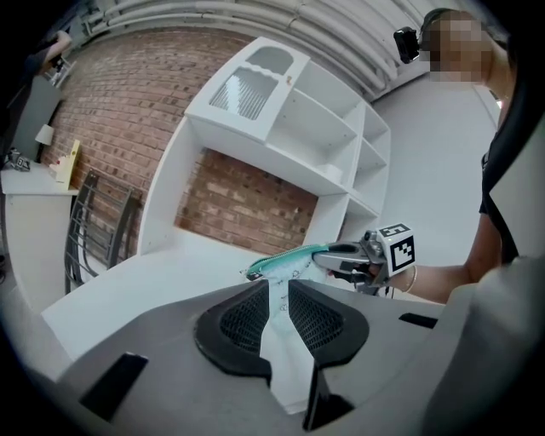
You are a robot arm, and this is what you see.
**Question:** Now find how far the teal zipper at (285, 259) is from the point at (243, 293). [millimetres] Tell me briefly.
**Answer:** Somewhere around 163 mm.

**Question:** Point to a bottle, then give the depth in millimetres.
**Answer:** I don't see a bottle.

